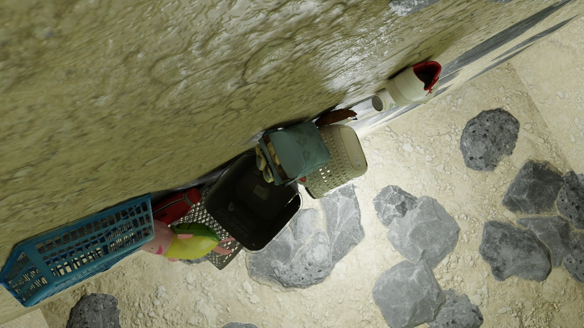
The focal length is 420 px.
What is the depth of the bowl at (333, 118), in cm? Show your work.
Edge pixels: (314, 123), (355, 112)
Real size ≈ 10.3 cm
Size in the image = sqrt((355 - 314)^2 + (123 - 112)^2) = 42 px
Distance from the camera = focal length * real size / size in the image = 420 * 10.3 / 42 = 103.0 cm
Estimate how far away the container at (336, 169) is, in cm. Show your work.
Edge pixels: (296, 181), (360, 145)
Real size ≈ 19.3 cm
Size in the image = sqrt((360 - 296)^2 + (181 - 145)^2) = 73 px
Distance from the camera = focal length * real size / size in the image = 420 * 19.3 / 73 = 111.0 cm
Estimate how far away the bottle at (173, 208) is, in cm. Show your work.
Edge pixels: (153, 218), (200, 192)
Real size ≈ 13.1 cm
Size in the image = sqrt((200 - 153)^2 + (218 - 192)^2) = 54 px
Distance from the camera = focal length * real size / size in the image = 420 * 13.1 / 54 = 101.9 cm
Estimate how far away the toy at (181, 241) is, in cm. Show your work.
Edge pixels: (154, 232), (232, 251)
Real size ≈ 19.0 cm
Size in the image = sqrt((232 - 154)^2 + (251 - 232)^2) = 80 px
Distance from the camera = focal length * real size / size in the image = 420 * 19.0 / 80 = 99.8 cm
